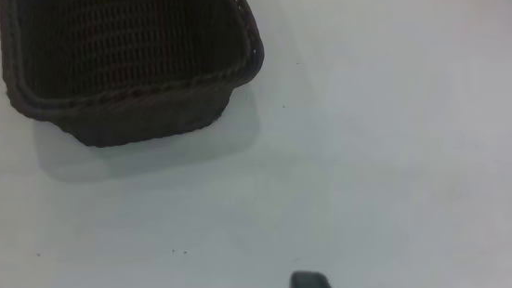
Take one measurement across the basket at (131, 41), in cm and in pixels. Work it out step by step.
Actual span: about 18.6 cm
Edge pixels: (2, 45), (261, 45)
Apparent span = 261 - 2 = 259 px
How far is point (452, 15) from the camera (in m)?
0.613
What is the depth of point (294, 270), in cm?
45.8
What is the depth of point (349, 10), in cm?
61.2
